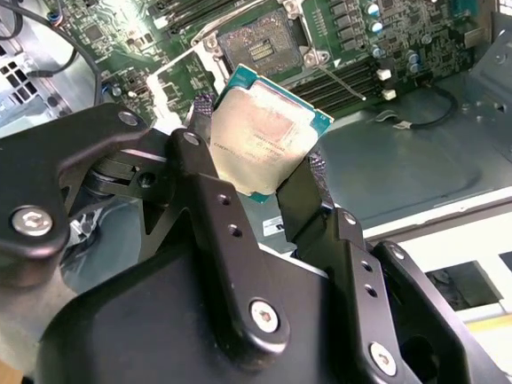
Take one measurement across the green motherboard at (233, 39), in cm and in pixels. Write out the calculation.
Physical span ≈ 31.7 cm
Endpoints: (77, 39), (474, 39)
Span in the image = 474 - 77 = 397 px
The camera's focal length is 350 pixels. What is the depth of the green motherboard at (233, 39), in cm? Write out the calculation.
Distance = focal length · physical span / span in the image = 350 · 31.7 / 397 = 27.9 cm
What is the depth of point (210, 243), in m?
0.073
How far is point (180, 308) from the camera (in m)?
0.063
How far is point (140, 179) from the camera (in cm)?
10.5
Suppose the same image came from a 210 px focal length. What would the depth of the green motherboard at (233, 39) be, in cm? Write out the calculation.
Distance = focal length · physical span / span in the image = 210 · 31.7 / 397 = 16.8 cm
